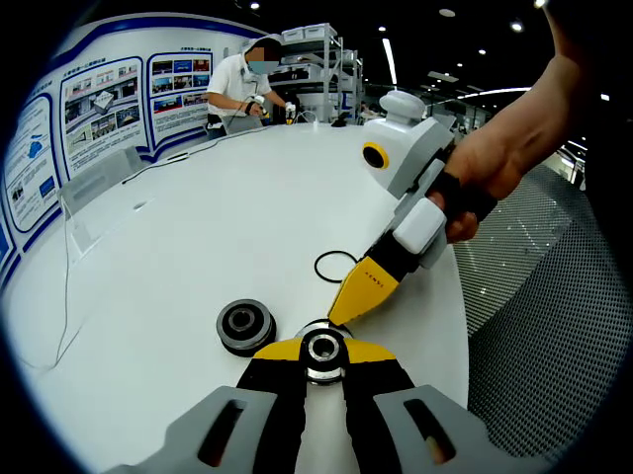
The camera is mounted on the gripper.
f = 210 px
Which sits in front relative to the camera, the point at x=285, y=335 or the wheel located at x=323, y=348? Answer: The wheel located at x=323, y=348.
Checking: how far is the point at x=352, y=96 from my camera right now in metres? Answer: 3.009 meters.
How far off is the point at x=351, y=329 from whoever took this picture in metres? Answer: 0.149 meters.
